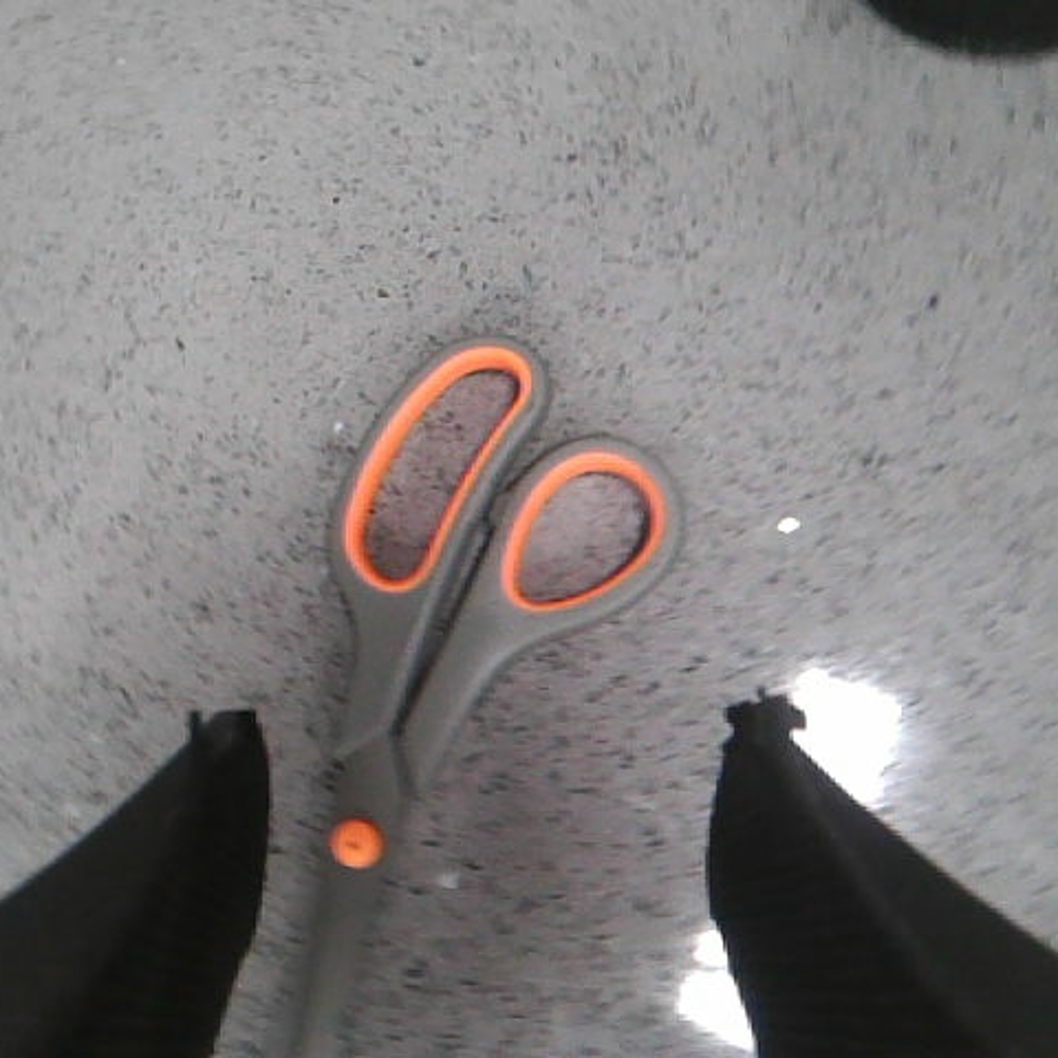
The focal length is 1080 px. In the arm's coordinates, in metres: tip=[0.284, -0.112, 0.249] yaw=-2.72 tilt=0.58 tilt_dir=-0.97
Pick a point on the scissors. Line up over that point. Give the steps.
Scissors: pixel (419, 677)
Where the gripper would land: (548, 754)
Gap right in the image: about -0.030 m
Gap up in the image: about 0.017 m
Image right, in the arm's axes = (cos(yaw), sin(yaw)) = (cos(-2.72), sin(-2.72)) = (-0.912, -0.409)
Image up, in the arm's axes = (-sin(yaw), cos(yaw)) = (0.409, -0.912)
Move = gap right * image right + gap up * image up = -0.030 * (-0.912, -0.409) + 0.017 * (0.409, -0.912) = (0.034, -0.003) m
New position = tip + move = (0.284, -0.112) + (0.034, -0.003) = (0.318, -0.115) m
Length of the move = sqrt(0.034^2 + (-0.003)^2) = 0.034 m
Already lined up (within 0.02 m)? 0.034 >= 0.02, so no
